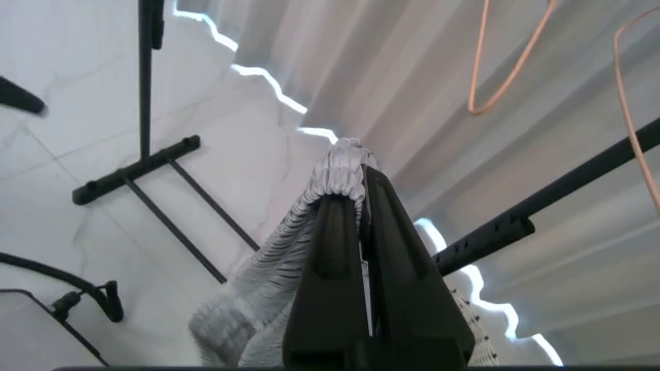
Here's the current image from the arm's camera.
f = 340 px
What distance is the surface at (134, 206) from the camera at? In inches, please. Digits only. 37.6
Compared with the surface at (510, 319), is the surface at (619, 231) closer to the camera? Yes.
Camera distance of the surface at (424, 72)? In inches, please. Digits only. 41.4
